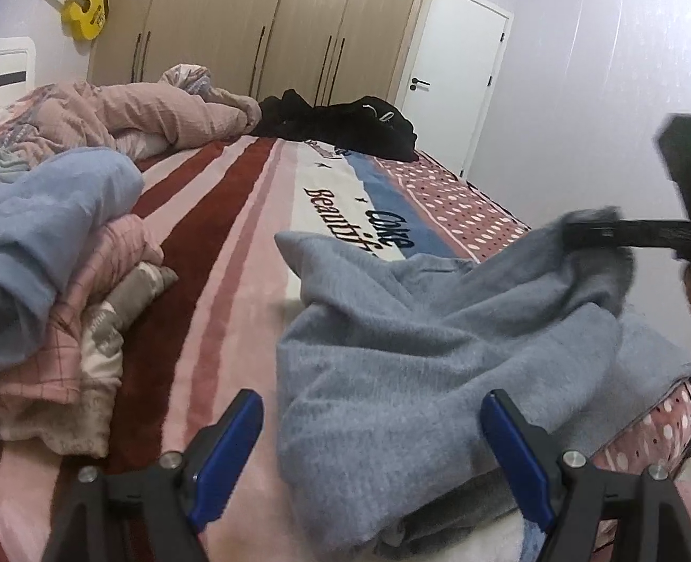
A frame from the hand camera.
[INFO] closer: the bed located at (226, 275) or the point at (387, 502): point at (387, 502)
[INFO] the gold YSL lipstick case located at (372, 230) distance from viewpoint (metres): Not in view.
